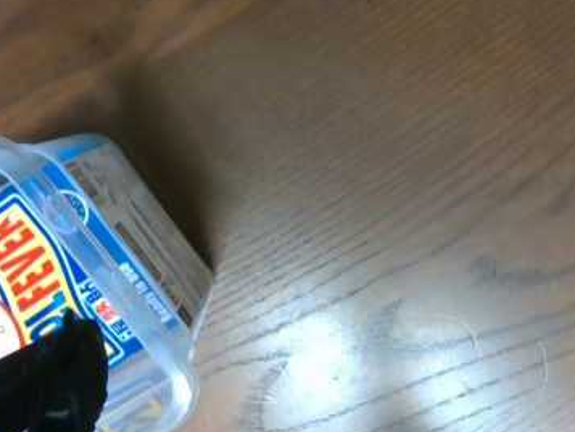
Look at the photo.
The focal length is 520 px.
**Question:** How far does the TCP still need to travel forward to reach the level of the container at pixel [15, 232]?
a. 28 centimetres
b. 12 centimetres
c. 41 centimetres
d. 18 centimetres
**Answer:** b

**Question:** Can you see if the container at pixel [15, 232] is left of the fingertips?
a. Yes
b. No
**Answer:** a

